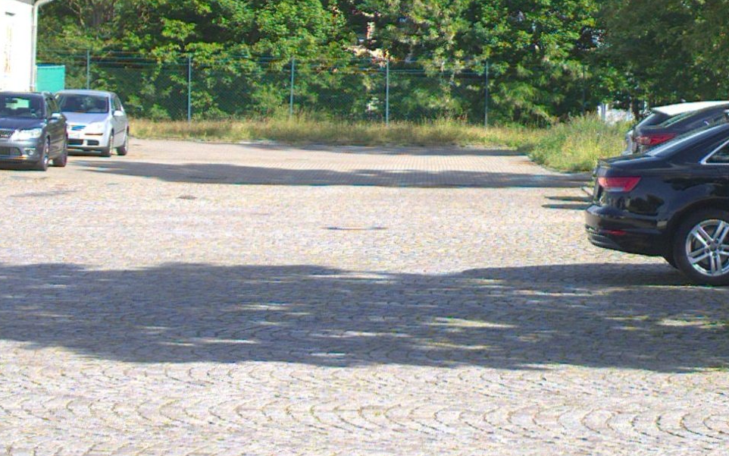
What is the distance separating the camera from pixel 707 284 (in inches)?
848

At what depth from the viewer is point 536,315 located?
1875 centimetres

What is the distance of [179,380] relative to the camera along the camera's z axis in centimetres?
1395

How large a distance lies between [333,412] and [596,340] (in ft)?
14.8

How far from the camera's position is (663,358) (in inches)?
614

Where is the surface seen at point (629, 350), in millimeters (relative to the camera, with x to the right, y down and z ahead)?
(1642, 750, 16072)

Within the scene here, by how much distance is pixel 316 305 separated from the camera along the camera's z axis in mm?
19575

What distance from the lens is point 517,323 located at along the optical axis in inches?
712

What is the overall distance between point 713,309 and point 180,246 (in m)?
9.15

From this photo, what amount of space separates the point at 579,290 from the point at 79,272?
516 centimetres

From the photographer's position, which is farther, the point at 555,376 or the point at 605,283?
the point at 605,283

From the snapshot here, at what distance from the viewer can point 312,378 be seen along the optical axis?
14132 mm

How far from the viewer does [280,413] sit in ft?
41.0

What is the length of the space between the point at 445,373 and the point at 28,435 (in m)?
3.61

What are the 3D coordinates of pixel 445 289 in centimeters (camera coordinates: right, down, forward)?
(67, 51, 2157)

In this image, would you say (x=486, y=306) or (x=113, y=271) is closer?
(x=486, y=306)

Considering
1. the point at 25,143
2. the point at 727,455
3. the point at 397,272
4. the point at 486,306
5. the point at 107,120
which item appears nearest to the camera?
the point at 727,455

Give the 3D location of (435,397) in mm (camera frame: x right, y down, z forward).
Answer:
(359, 857, 13208)

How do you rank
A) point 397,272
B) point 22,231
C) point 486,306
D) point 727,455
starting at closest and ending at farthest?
point 727,455 < point 486,306 < point 397,272 < point 22,231

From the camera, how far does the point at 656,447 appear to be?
37.8ft

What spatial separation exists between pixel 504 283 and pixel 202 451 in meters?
10.8

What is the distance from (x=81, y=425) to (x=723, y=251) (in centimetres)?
1064

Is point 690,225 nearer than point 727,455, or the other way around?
point 727,455
